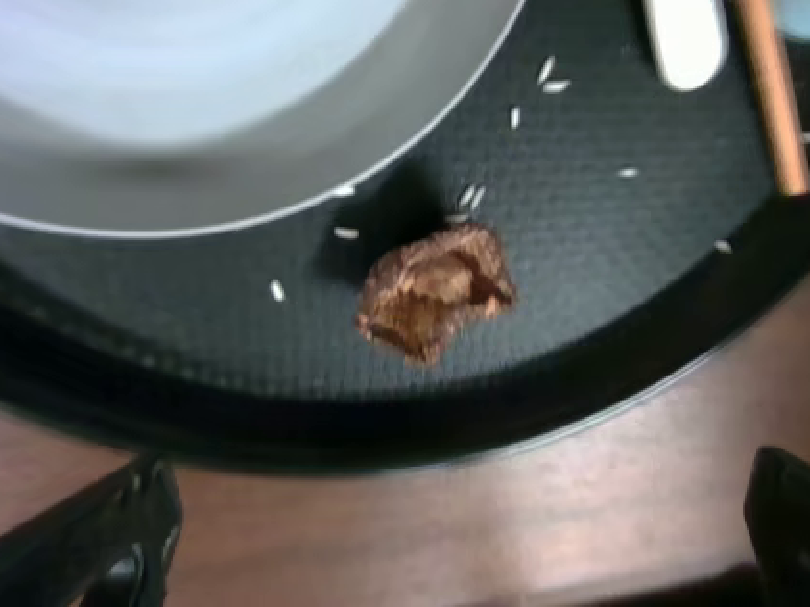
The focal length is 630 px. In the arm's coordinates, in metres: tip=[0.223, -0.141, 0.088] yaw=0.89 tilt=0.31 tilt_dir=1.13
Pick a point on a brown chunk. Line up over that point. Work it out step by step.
Brown chunk: pixel (438, 287)
Spot straight below the gripper: (372, 273)
Gap right in the picture ≈ 0.017 m
Gap up in the picture ≈ -0.003 m
Picture right, in the arm's axes = (cos(yaw), sin(yaw)) = (cos(0.89), sin(0.89)) = (0.629, 0.777)
Picture up, in the arm's axes = (-sin(yaw), cos(yaw)) = (-0.777, 0.629)
Move = gap right × picture right + gap up × picture up = 0.017 × (0.629, 0.777) + (-0.003) × (-0.777, 0.629) = (0.013, 0.011) m
Goal = tip + move = (0.223, -0.141) + (0.013, 0.011) = (0.236, -0.130) m
Distance to move = √(0.013² + 0.011²) = 0.017 m
Lined up before moving (within 0.02 m)? 0.017 < 0.02, so yes
